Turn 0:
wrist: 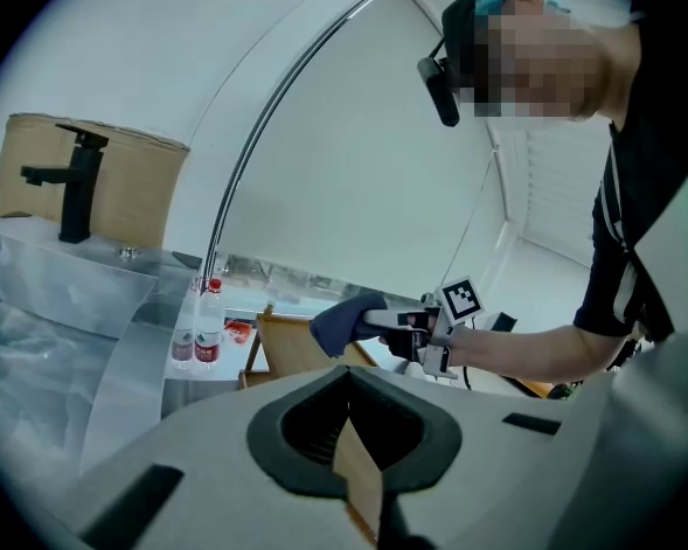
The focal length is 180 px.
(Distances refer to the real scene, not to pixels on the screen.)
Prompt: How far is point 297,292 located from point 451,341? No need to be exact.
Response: Around 1.11 meters.

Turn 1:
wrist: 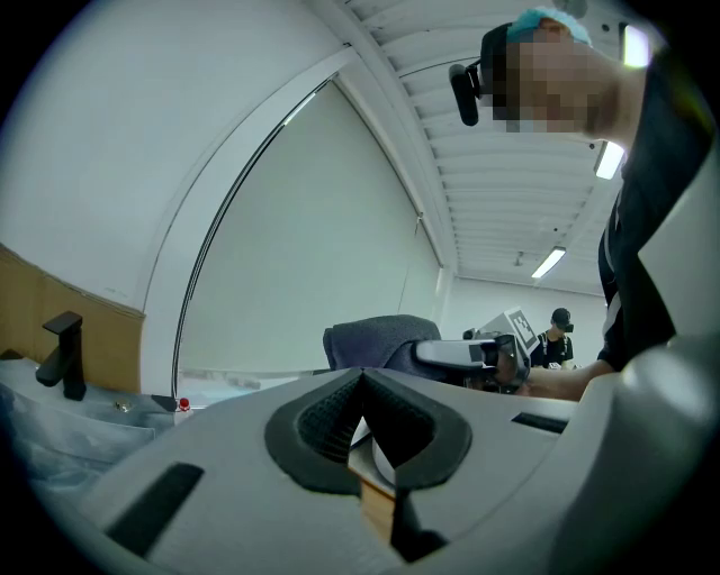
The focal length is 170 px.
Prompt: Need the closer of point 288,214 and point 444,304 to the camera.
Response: Point 288,214.

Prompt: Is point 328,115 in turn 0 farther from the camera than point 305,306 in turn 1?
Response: Nope.

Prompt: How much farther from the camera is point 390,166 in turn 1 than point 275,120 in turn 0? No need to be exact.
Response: 1.06 meters.

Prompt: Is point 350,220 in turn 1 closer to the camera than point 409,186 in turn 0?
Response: Nope.

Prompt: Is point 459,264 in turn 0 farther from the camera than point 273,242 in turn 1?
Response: Yep.

